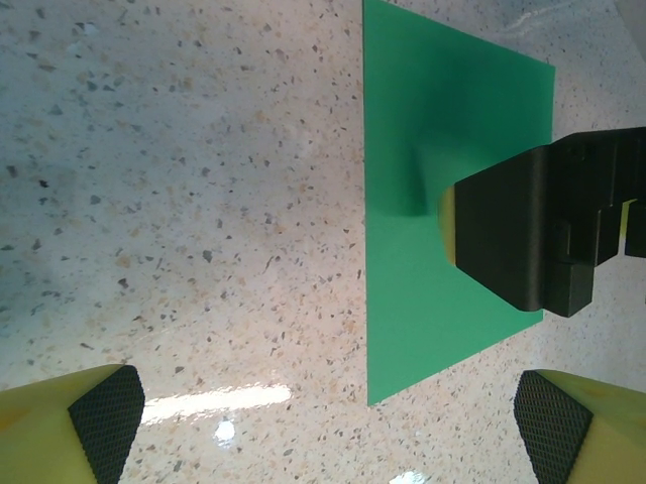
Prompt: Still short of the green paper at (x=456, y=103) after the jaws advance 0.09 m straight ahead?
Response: yes

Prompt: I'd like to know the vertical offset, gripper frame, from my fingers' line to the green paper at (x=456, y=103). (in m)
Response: up 0.043 m

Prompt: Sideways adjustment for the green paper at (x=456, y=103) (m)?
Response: right 0.069 m

